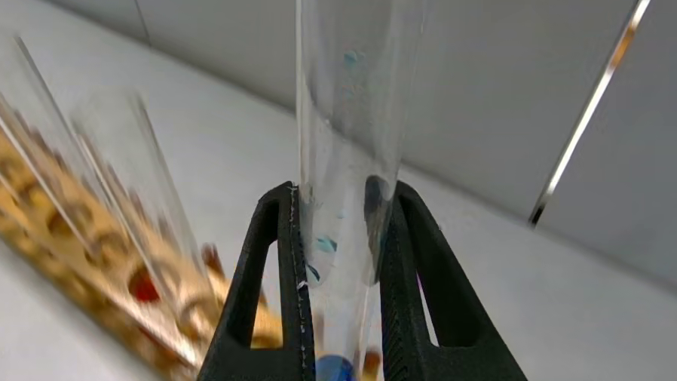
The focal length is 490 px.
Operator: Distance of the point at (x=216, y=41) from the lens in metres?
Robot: 0.419
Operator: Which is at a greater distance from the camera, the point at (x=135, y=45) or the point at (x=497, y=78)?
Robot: point at (x=135, y=45)
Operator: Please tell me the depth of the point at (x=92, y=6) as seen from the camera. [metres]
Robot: 0.508
